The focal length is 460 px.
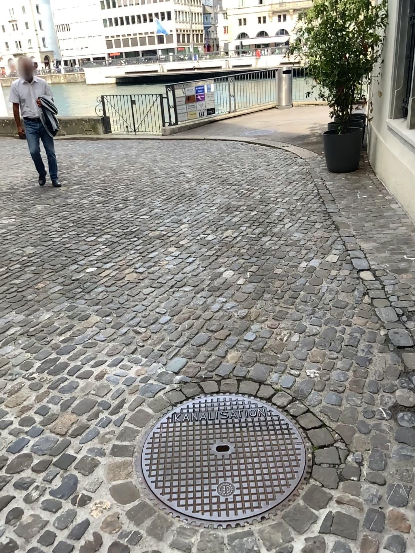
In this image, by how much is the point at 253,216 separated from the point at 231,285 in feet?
5.53

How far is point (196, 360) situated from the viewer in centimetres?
256

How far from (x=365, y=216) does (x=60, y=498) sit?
13.0ft

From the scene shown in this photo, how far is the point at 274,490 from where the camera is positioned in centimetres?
174

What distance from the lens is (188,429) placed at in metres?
2.07

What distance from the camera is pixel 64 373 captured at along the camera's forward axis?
2.50 meters

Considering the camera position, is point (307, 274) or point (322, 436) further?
point (307, 274)

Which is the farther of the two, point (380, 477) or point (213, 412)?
point (213, 412)

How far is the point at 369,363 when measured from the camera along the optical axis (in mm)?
2443

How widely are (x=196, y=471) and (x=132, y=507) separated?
289mm

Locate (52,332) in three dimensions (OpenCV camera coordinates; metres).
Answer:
(-0.99, 0.40, 2.93)

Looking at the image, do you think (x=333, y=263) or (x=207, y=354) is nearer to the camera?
(x=207, y=354)

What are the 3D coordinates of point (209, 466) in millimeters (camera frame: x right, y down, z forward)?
(13, 800, 1871)

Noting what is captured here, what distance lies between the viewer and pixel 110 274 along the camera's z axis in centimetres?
372

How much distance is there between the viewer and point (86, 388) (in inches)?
93.3

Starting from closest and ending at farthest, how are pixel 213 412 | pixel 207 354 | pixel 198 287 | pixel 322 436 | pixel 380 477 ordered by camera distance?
pixel 380 477 → pixel 322 436 → pixel 213 412 → pixel 207 354 → pixel 198 287

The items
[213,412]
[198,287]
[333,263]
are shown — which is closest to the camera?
[213,412]

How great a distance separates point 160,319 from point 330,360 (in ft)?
3.65

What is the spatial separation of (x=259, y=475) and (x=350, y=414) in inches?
21.4

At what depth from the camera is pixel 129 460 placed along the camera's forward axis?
1.92 metres

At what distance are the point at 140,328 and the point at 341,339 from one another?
4.02 feet

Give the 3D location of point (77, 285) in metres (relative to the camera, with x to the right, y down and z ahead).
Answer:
(-1.00, 0.11, 3.57)

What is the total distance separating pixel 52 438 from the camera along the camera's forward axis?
6.73 ft
